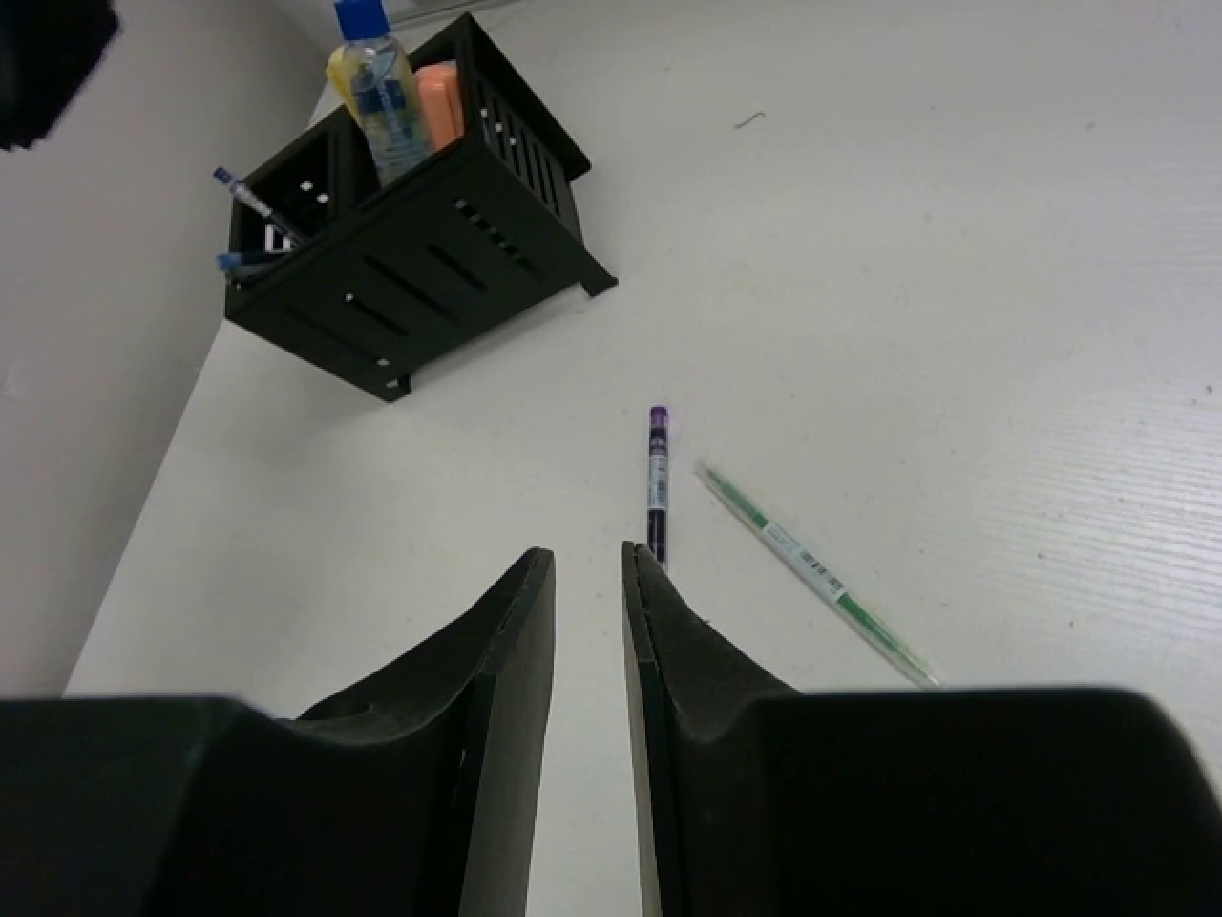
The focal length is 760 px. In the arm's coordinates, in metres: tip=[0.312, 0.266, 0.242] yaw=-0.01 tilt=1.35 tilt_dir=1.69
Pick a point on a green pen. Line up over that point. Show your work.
Green pen: at (770, 533)
Going straight down, the gripper lands at: (856, 696)
Error right in the image ≈ -0.028 m
Error up in the image ≈ 0.076 m
Image right, in the arm's axes = (cos(yaw), sin(yaw)) = (cos(-0.01), sin(-0.01)) = (1.000, -0.010)
Image up, in the arm's axes = (-sin(yaw), cos(yaw)) = (0.010, 1.000)
Move = error right · image right + error up · image up = -0.028 · (1.000, -0.010) + 0.076 · (0.010, 1.000) = (-0.027, 0.076) m
Goal = tip + move = (0.312, 0.266) + (-0.027, 0.076) = (0.285, 0.342) m
Length of the move = √((-0.027)² + 0.076²) = 0.081 m
Lined up before moving (within 0.02 m)? 0.081 ≥ 0.02, so no
